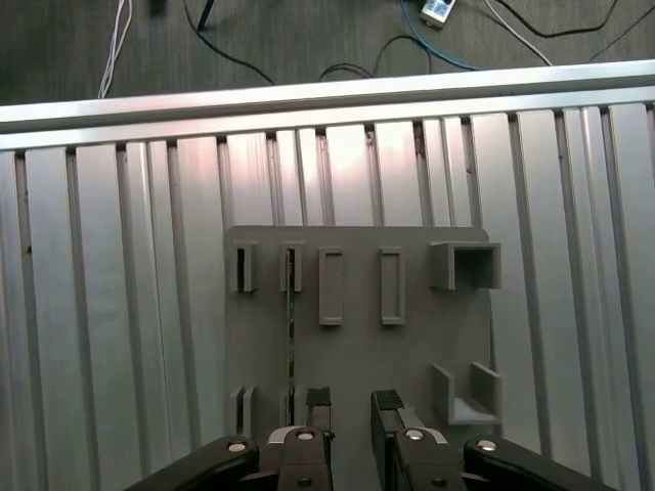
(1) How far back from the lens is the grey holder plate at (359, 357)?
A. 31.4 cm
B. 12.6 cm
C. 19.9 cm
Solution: A
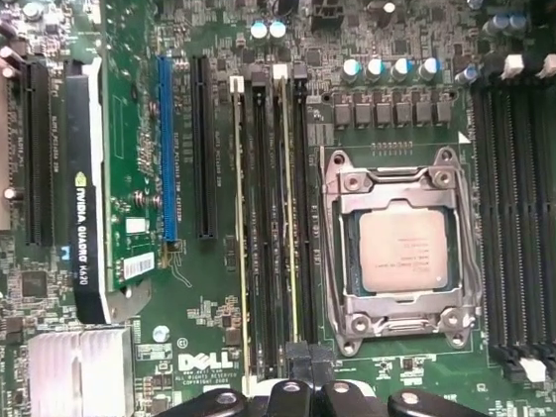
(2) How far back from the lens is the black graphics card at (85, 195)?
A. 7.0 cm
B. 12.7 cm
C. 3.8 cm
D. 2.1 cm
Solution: B
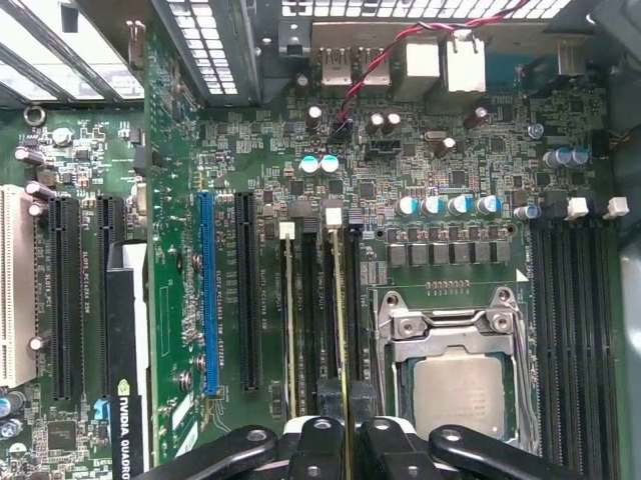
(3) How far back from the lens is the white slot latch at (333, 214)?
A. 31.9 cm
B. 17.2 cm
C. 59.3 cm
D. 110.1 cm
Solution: B
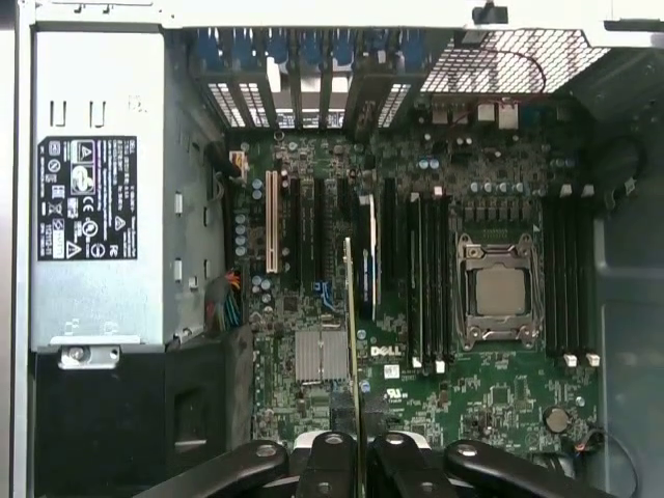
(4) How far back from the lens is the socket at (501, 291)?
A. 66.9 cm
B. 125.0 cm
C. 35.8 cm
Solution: C
